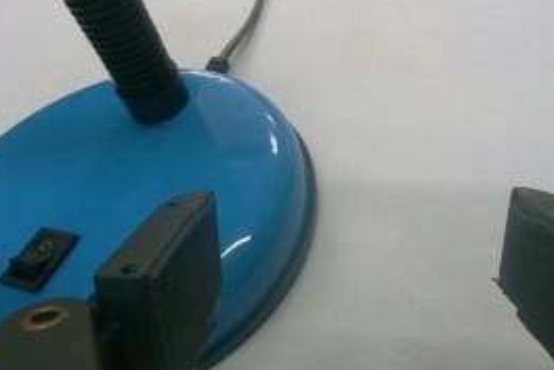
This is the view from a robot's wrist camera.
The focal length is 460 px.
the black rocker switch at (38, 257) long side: 2 cm
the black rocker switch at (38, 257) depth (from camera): 14 cm
